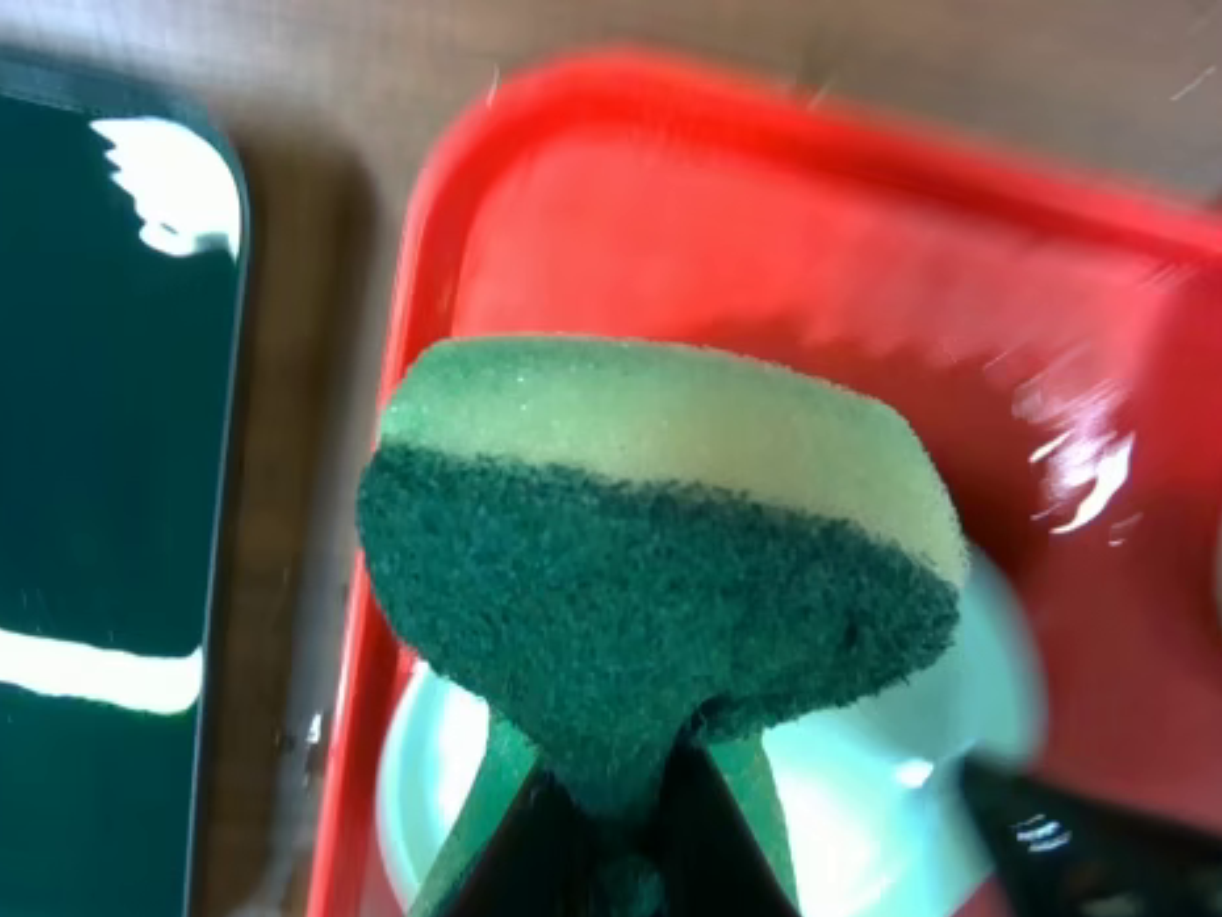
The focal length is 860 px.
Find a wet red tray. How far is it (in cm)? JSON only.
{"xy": [1081, 324], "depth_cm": 23.2}
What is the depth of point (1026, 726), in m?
0.26
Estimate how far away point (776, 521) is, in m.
0.07
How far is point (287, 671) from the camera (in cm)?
23.4
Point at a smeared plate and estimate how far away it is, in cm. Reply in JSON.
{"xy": [886, 855], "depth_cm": 27.4}
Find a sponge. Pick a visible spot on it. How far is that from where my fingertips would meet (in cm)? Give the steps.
Where the fingertips would meet: at (620, 777), depth ≈ 9.5 cm
Sponge: at (660, 529), depth ≈ 6.7 cm
Ahead = object depth - fingertip depth = 6.7 - 9.5 = -2.8 cm
Right of the fingertips ≈ 0.3 cm
Down from the fingertips ≈ -2.9 cm
Straight-line distance = sqrt(ahead^2 + right^2 + down^2) = sqrt((-2.8)^2 + 0.3^2 + (-2.9)^2) = 4.0 cm
